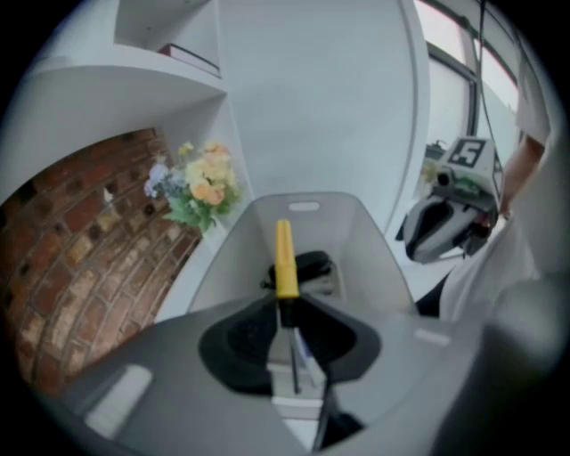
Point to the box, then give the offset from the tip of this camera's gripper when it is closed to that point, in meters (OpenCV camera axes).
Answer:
[240, 240], offset (-0.099, -0.032, 0.148)

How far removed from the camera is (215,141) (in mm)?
295

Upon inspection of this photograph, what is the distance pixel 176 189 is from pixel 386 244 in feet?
1.411

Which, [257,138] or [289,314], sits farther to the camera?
[257,138]

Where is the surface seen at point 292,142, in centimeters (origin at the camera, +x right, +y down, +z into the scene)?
(3.1, -38.6, 53.8)

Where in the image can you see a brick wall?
(80, 266)

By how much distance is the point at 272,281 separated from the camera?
0.356 metres

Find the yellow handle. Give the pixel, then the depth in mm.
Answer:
(286, 259), 122 mm

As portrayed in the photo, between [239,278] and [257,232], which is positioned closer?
[239,278]

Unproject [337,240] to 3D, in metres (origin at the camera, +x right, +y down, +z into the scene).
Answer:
(0.150, 0.032, 0.377)

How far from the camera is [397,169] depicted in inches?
21.80

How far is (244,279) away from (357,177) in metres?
0.683

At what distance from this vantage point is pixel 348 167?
0.588 m

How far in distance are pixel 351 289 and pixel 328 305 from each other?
0.892ft

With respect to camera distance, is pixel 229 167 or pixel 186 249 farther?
pixel 186 249

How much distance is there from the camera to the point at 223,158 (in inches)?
11.40

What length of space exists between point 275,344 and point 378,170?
32.50 inches

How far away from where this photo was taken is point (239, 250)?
252mm

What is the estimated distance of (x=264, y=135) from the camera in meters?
0.524

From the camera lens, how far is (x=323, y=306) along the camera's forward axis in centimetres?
7.3
